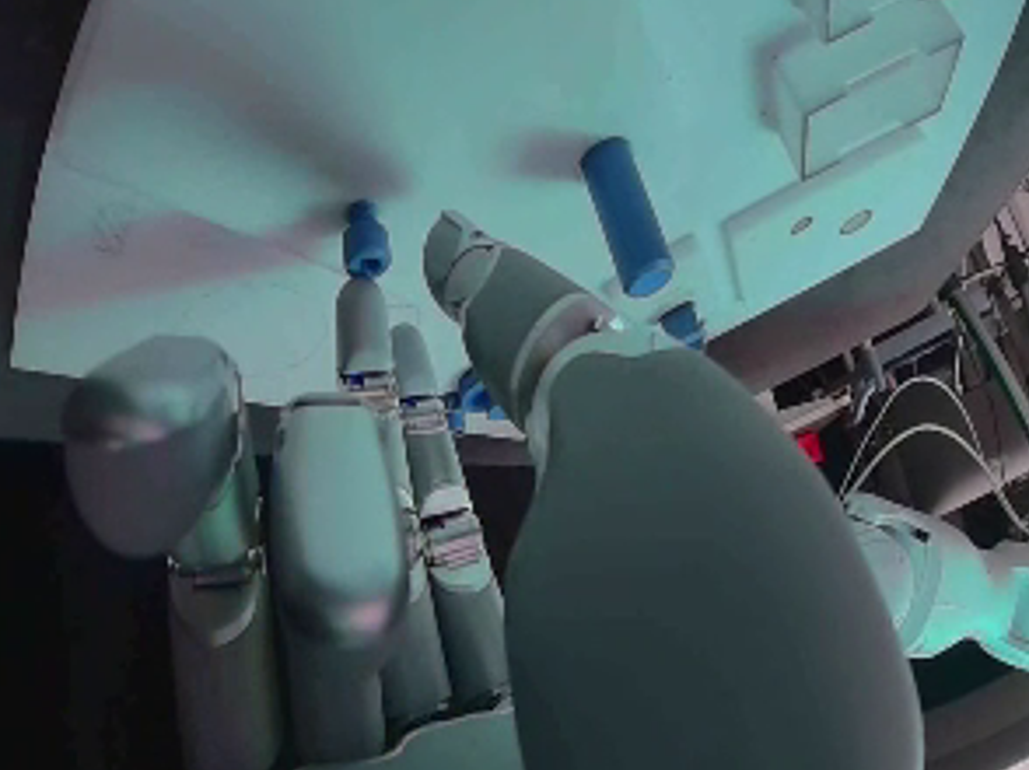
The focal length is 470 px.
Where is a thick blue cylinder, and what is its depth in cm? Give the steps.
Pixel: (642, 257)
Endpoints: (602, 142), (653, 291)
Size in pixels = √((653 - 602)² + (291 - 142)²) = 157 px
Real size ≈ 4.2 cm
Distance from the camera = focal length · real size / size in pixels = 470 · 4.2 / 157 = 12.6 cm
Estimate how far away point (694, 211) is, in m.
0.198
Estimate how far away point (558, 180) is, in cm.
15.7
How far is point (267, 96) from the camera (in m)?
0.092
